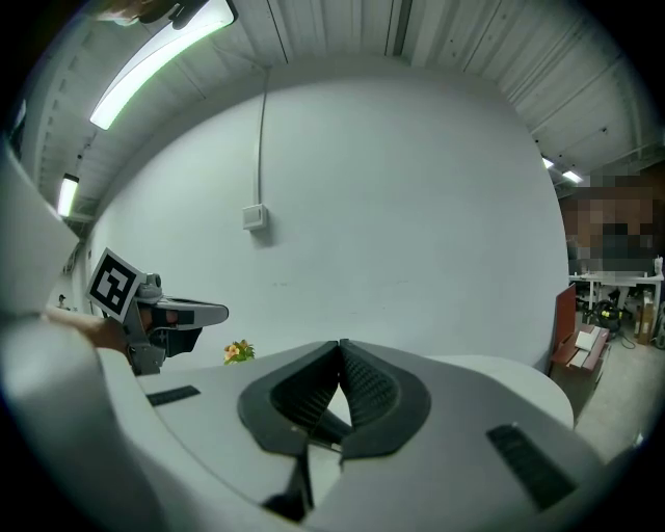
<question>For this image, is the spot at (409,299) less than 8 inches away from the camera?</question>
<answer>no</answer>
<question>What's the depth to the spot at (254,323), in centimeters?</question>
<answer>around 57 centimeters</answer>
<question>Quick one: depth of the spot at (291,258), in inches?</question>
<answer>around 22 inches</answer>
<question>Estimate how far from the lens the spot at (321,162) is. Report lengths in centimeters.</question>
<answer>around 56 centimeters</answer>
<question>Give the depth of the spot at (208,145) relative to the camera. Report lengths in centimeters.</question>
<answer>around 61 centimeters</answer>
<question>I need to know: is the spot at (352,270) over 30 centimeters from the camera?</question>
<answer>yes</answer>
